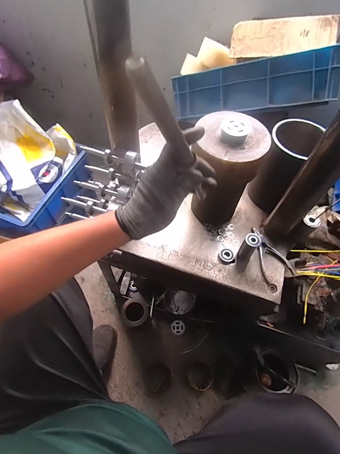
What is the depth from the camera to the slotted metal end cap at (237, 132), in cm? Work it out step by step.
Edges: (220, 130), (250, 130)
Actual size parallel to the image plane ≈ 5.7 cm
Apparent size = 250 - 220 = 30 px
Focal length ≈ 250 px
Distance from the camera = focal length × actual size / apparent size = 250 × 5.7 / 30 = 47.5 cm
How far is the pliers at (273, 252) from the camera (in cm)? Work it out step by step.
Edges: (252, 227), (275, 288)
Actual size parallel to the image plane ≈ 15.2 cm
Apparent size = √((275 - 252)² + (288 - 227)²) = 65 px
Distance from the camera = focal length × actual size / apparent size = 250 × 15.2 / 65 = 58.5 cm
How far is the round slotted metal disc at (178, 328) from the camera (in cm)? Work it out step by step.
Edges: (178, 319), (178, 336)
Actual size parallel to the image plane ≈ 6.0 cm
Apparent size = 336 - 319 = 17 px
Distance from the camera = focal length × actual size / apparent size = 250 × 6.0 / 17 = 88.2 cm
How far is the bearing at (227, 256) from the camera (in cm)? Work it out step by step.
Edges: (217, 256), (234, 256)
Actual size parallel to the image plane ≈ 3.9 cm
Apparent size = 234 - 217 = 17 px
Distance from the camera = focal length × actual size / apparent size = 250 × 3.9 / 17 = 57.4 cm
